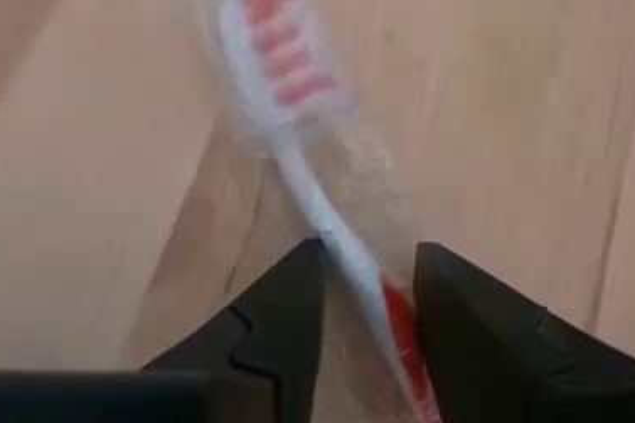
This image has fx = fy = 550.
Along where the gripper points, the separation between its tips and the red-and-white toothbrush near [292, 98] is 11mm.
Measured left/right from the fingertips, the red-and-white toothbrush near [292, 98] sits 18mm to the left.
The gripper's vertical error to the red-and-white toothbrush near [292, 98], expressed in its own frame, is 30mm up.
